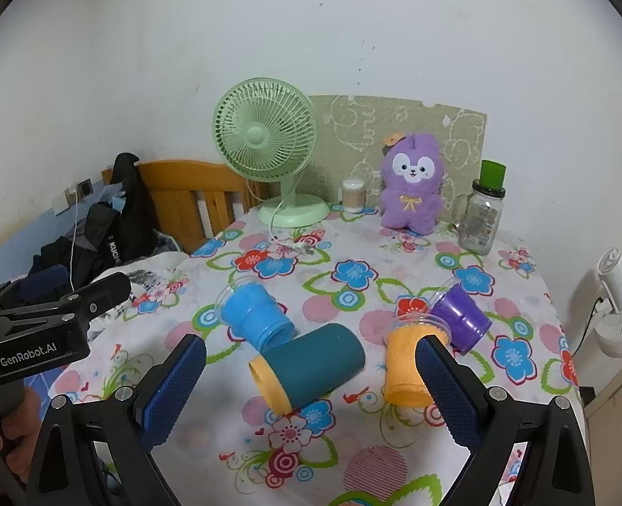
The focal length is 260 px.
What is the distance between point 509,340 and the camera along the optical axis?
28.0 cm

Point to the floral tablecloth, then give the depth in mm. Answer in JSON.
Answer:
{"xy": [354, 441], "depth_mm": 204}

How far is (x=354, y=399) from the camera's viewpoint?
0.804ft

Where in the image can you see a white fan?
(620, 308)

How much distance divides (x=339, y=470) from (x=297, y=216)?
502mm

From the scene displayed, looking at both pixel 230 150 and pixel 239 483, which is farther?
pixel 230 150

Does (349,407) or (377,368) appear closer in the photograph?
(349,407)

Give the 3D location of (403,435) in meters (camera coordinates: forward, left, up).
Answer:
(0.202, -0.092, -0.178)

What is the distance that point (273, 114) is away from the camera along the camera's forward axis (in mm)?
428

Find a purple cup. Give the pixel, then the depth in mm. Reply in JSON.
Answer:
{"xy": [462, 317], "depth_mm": 266}

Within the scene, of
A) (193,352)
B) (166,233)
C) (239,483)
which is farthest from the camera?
(166,233)

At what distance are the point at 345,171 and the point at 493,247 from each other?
0.403 meters

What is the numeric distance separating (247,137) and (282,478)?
509mm

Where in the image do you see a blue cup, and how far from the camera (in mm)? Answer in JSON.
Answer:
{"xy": [254, 315], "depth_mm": 284}

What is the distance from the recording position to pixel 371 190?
0.645 meters

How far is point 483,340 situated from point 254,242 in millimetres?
454

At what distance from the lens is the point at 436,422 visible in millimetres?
208

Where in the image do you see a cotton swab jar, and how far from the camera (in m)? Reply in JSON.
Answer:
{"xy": [352, 194], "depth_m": 0.621}

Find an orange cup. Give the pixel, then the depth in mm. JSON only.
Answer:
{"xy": [406, 369], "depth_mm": 218}

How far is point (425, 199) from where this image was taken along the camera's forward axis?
1.658 feet

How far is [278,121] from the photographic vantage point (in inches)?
16.99

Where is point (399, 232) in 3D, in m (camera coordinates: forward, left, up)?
(0.548, -0.191, 0.045)

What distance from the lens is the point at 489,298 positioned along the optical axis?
357 millimetres
